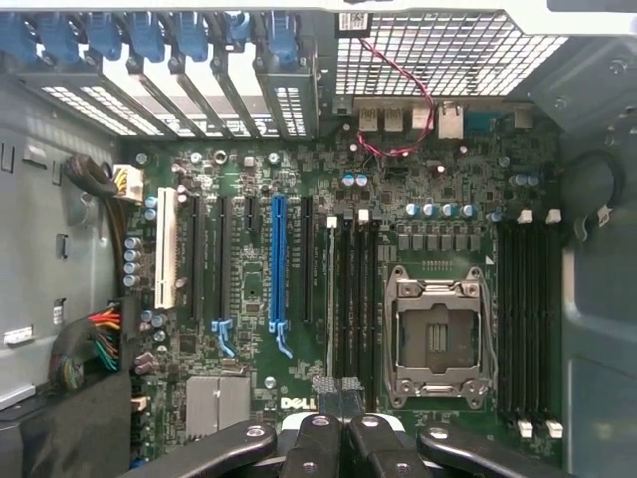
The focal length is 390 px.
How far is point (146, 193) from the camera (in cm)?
29.7
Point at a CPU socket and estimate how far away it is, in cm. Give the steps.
Location: (434, 358)
Edges: (436, 280), (436, 396)
Size in pixels = 396 − 280 = 116 px
Physical size ≈ 8.4 cm
Distance from the camera = focal length × physical size ÷ size in pixels = 390 × 8.4 ÷ 116 = 28.2 cm
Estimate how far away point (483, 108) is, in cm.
27.4
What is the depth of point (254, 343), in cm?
29.2
